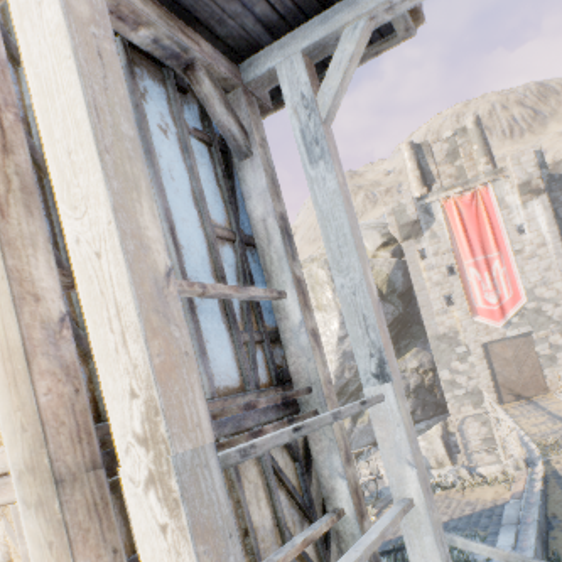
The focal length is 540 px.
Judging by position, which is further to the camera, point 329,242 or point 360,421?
point 360,421

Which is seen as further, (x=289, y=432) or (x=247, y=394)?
(x=247, y=394)

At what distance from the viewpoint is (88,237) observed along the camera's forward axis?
2.02 metres

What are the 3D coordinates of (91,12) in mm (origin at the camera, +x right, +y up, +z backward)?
(-739, 1023, -2293)

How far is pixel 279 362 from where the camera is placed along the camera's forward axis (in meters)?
4.78

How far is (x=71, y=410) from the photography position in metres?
2.22

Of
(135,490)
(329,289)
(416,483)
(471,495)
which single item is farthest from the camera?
(329,289)

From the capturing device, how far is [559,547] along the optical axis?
11342 mm

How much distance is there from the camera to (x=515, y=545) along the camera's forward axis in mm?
9654

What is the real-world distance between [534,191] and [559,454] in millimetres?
22081

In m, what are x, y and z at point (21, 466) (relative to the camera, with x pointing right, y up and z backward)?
(-1.06, -0.76, -2.12)

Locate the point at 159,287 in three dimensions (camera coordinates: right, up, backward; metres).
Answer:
(-0.46, -0.04, -2.04)

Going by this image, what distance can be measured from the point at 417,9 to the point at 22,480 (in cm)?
491

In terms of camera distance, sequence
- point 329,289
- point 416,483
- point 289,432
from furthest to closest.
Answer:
point 329,289, point 416,483, point 289,432

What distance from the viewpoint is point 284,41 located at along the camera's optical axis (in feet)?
16.1

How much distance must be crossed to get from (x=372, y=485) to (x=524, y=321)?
20.1 meters

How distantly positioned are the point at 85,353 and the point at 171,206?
1.58 metres

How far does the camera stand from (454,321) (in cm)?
3465

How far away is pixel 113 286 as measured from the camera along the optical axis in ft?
6.41

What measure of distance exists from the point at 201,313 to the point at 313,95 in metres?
2.07

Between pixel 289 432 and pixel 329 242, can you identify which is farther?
pixel 329 242

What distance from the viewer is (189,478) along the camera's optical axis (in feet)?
5.95

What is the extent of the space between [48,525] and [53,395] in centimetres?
52
